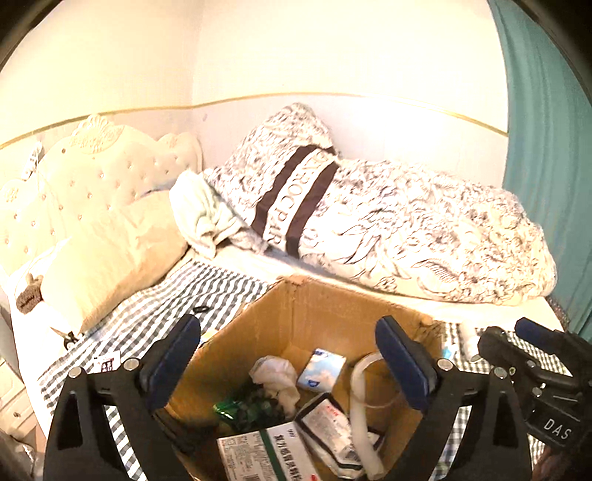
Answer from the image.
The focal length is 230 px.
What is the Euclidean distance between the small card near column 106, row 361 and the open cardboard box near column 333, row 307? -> The straight-line distance between the small card near column 106, row 361 and the open cardboard box near column 333, row 307 is 41.0 cm.
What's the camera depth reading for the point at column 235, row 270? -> The z-distance from the camera to the point at column 235, row 270 is 60.4 cm.
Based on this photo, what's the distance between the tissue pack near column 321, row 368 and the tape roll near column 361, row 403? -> Going straight from the tissue pack near column 321, row 368 to the tape roll near column 361, row 403 covers 8.4 cm.
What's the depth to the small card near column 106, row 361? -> Along the camera's viewing axis, the small card near column 106, row 361 is 28.0 cm out.
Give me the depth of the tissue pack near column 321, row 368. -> Looking through the camera, the tissue pack near column 321, row 368 is about 31.2 cm away.
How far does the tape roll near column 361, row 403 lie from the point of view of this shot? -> From the look of it, the tape roll near column 361, row 403 is 25.5 cm from the camera.
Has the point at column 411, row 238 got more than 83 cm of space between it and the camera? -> No
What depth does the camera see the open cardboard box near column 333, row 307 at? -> The scene depth at the open cardboard box near column 333, row 307 is 30.6 cm.
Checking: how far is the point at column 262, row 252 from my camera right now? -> In this image, the depth of the point at column 262, row 252 is roughly 66.8 cm.
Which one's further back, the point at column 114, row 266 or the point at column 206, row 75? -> When the point at column 114, row 266 and the point at column 206, row 75 are compared by camera distance, the farther is the point at column 206, row 75.
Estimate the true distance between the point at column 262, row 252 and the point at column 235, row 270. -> From the point at column 262, row 252 to the point at column 235, row 270 it is 10.3 cm.
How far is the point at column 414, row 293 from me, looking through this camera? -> The distance from the camera to the point at column 414, row 293 is 47.1 cm.
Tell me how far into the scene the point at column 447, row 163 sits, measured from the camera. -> In this image, the depth of the point at column 447, row 163 is roughly 90.2 cm.
